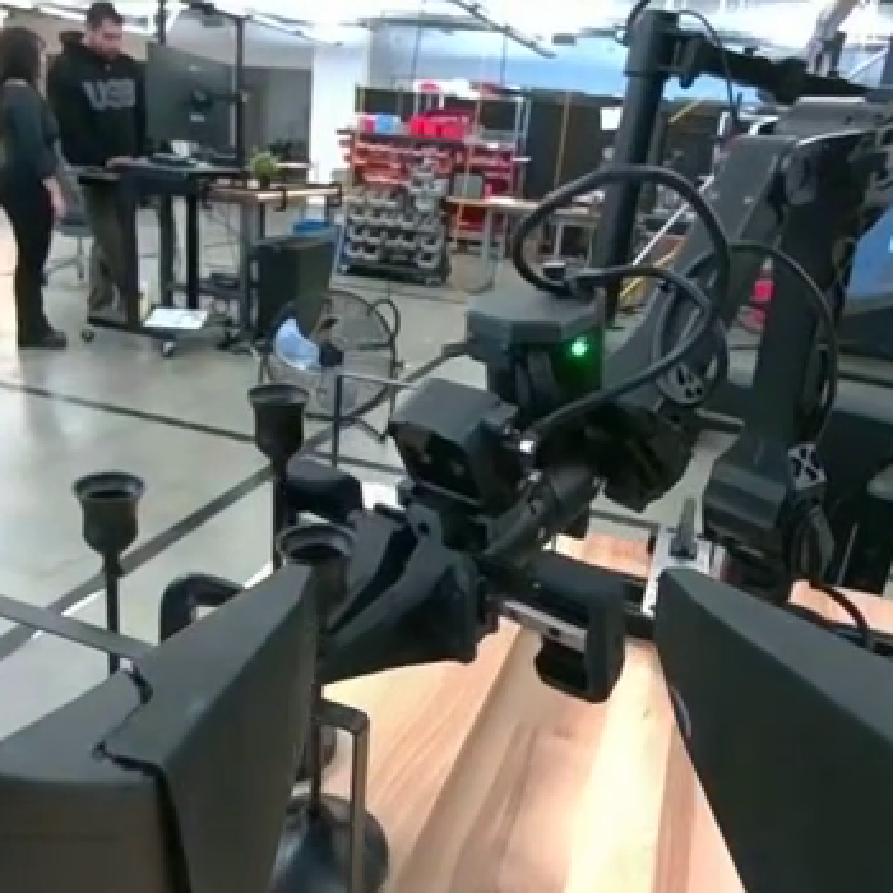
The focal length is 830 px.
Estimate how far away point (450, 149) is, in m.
4.89
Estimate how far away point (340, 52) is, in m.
4.92
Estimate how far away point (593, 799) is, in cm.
62.5
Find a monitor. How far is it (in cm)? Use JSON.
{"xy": [172, 113], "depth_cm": 378.0}
